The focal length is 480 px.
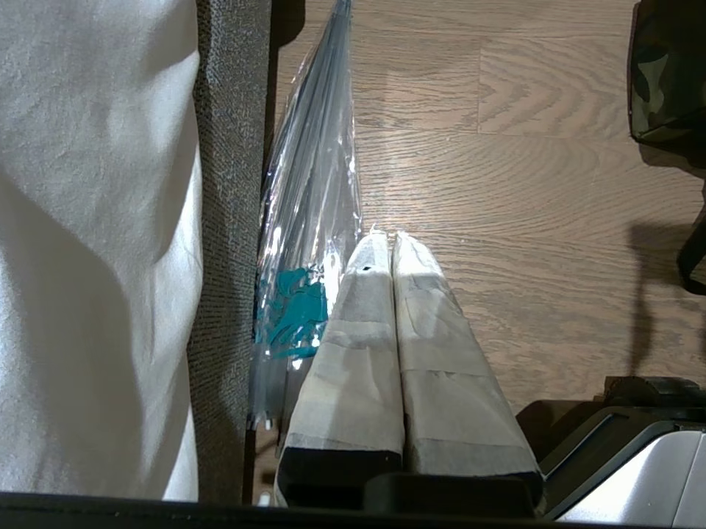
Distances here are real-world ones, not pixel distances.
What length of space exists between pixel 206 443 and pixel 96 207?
0.692ft

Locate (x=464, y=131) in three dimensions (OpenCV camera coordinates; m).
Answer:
(0.147, -0.176, 0.632)

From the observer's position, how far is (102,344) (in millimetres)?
192

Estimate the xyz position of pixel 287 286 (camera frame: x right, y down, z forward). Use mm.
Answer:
(-72, 25, 525)

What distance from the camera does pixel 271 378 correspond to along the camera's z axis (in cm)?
50.8

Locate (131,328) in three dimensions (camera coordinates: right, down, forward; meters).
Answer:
(-0.101, 0.029, 0.213)

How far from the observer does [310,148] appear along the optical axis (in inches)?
23.86

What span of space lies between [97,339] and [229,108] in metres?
0.224

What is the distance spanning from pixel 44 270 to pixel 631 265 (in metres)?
0.653

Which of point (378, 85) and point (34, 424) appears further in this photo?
point (378, 85)

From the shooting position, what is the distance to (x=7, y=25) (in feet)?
0.483

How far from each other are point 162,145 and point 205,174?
0.279 ft

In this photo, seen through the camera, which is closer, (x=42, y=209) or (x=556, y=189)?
(x=42, y=209)

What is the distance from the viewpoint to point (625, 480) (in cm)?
35.4

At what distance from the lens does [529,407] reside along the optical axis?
1.999ft

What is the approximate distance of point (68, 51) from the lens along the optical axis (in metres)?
0.170

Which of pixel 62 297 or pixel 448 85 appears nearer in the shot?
pixel 62 297

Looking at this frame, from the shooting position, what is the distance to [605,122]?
0.630m

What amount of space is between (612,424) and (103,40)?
44.6cm

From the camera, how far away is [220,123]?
33.7cm
